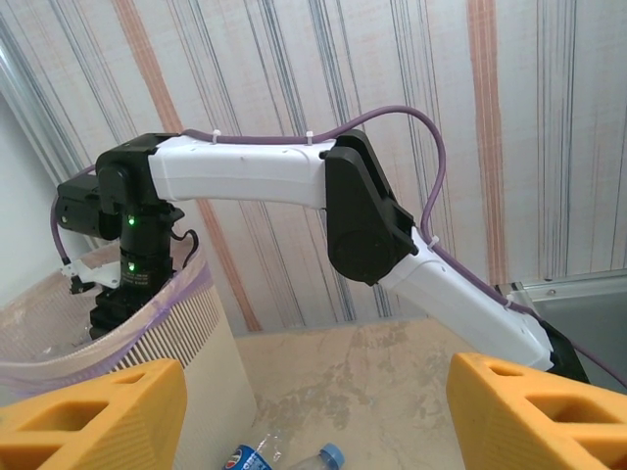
point [285, 183] range from camera (inches): 14.0
depth reading for point [210, 294] (inches): 20.1
camera range to point [550, 148] (inches): 23.8
